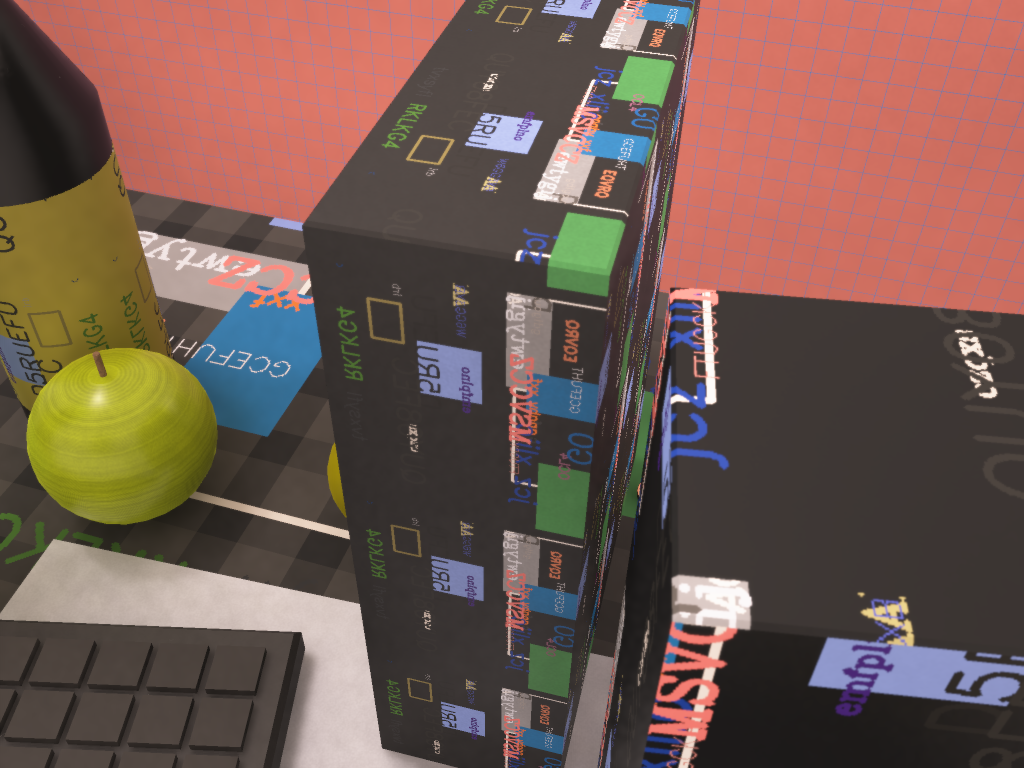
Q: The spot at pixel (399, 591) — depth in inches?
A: Approx. 10.3 in
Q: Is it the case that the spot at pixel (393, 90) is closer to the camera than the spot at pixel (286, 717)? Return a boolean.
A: False
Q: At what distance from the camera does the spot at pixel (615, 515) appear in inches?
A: Approx. 13.8 in
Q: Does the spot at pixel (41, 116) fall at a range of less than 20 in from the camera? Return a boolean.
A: True
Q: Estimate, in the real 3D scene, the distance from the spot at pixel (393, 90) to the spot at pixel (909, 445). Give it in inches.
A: Approx. 23.1 in
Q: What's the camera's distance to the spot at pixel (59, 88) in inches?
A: Approx. 13.4 in
